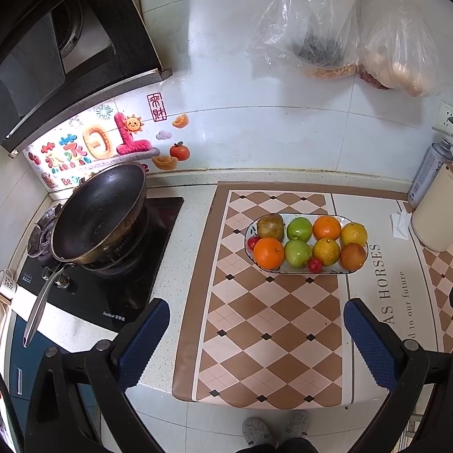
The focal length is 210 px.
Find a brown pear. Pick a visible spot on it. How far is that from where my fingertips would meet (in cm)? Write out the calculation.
Where the fingertips would meet: pixel (255, 292), depth ≈ 13.1 cm
Brown pear: pixel (270, 225), depth ≈ 43.2 cm
Forward = object depth - fingertip depth = 43.2 - 13.1 = 30.1 cm
Right of the fingertips ≈ 3.1 cm
Down from the fingertips ≈ -5.8 cm
Straight-line distance = √(forward² + right² + down²) = √(30.1² + 3.1² + (-5.8)²) = 30.8 cm
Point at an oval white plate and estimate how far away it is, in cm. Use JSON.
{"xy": [337, 271], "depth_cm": 41.1}
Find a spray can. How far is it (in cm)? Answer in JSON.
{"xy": [428, 174], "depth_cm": 43.8}
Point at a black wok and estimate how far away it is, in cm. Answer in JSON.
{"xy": [97, 215], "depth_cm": 47.8}
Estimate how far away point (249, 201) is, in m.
0.57
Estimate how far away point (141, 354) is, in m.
0.07
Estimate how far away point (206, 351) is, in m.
0.35
